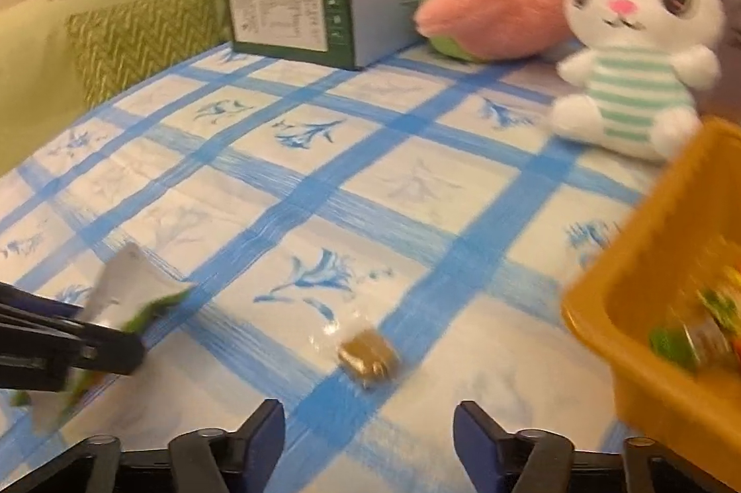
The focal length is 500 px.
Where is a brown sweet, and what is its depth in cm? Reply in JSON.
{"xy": [368, 355], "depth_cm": 21.9}
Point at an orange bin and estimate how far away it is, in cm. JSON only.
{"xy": [720, 206], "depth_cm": 24.1}
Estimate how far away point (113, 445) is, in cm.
8.3
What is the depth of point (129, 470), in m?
0.080
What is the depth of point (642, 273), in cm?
17.5
